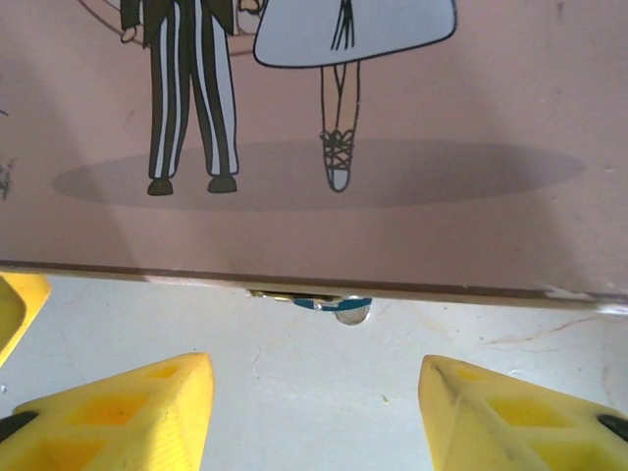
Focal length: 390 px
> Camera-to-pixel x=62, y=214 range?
3.6 inches
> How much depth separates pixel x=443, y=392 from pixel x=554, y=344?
2.3 inches
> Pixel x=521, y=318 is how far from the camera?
5.4 inches
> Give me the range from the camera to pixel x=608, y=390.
5.1 inches
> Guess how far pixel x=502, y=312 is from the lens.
5.5 inches
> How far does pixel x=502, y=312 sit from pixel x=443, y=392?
3.0 inches
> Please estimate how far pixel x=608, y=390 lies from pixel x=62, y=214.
7.0 inches
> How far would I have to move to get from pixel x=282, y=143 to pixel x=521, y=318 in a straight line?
4.5 inches
